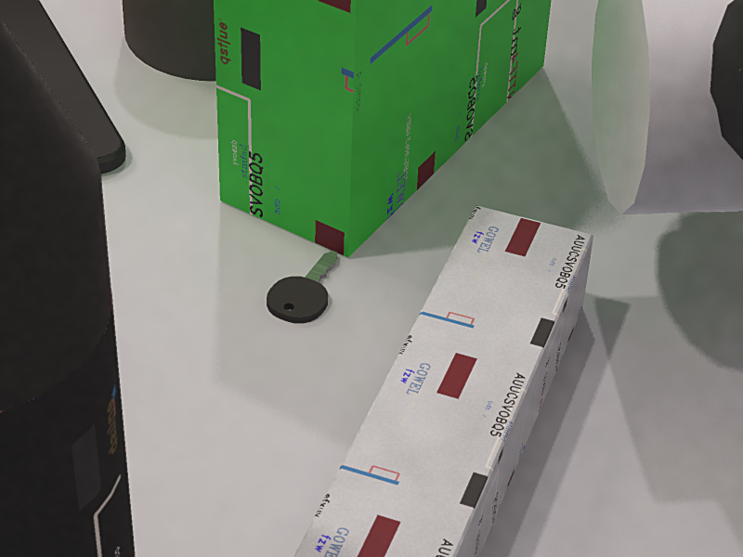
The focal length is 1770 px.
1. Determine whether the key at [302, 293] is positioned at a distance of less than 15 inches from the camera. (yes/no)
no
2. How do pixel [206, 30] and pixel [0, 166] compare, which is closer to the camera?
pixel [0, 166]
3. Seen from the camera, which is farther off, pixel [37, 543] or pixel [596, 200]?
pixel [596, 200]
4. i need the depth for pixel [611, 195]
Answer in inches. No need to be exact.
24
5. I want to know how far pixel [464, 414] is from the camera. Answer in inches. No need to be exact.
22
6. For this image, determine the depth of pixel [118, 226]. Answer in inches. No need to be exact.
27
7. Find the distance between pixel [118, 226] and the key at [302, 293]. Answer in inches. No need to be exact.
3
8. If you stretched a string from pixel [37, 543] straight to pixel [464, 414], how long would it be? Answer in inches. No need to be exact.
7
